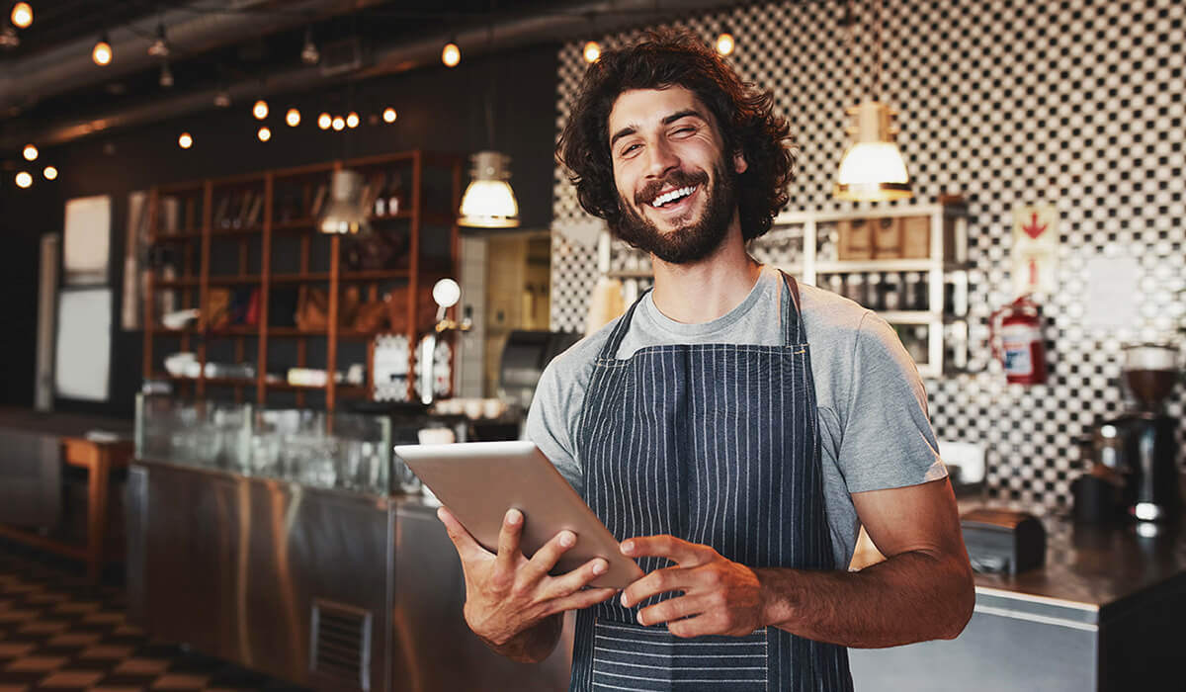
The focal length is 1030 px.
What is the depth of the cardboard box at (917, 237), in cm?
496.5
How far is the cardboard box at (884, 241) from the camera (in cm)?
507.4
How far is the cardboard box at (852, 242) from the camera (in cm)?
517.6
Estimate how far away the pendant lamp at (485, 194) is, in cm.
495.7
